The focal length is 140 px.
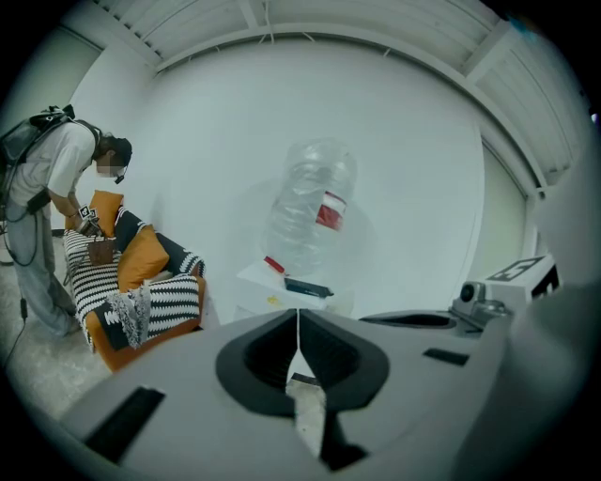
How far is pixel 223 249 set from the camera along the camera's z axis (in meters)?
0.77

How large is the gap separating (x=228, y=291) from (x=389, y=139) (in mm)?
1300

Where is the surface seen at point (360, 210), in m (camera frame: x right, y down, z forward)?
(0.301, -0.146, 0.665)

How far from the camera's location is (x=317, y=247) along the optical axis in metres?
0.44

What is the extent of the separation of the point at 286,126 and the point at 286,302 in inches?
35.15

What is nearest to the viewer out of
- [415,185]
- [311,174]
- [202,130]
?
[311,174]

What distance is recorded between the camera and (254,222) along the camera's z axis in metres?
0.74

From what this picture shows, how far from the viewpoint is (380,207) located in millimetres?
654

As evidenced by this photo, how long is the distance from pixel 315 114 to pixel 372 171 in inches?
18.68

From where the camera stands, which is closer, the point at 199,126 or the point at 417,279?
the point at 417,279

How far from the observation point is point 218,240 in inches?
30.26

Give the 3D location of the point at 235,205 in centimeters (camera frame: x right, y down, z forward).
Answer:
(-36.1, -19.7, 74.4)

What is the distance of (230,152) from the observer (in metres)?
0.73

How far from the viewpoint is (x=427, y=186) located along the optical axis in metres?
0.61

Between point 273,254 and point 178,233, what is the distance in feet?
2.72

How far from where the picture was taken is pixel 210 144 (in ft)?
2.45

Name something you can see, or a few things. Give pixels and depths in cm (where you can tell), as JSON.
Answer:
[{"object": "dark flat bar", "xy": [307, 287], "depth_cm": 43.4}, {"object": "big clear water bottle", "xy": [309, 203]}]

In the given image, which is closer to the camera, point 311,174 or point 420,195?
point 311,174
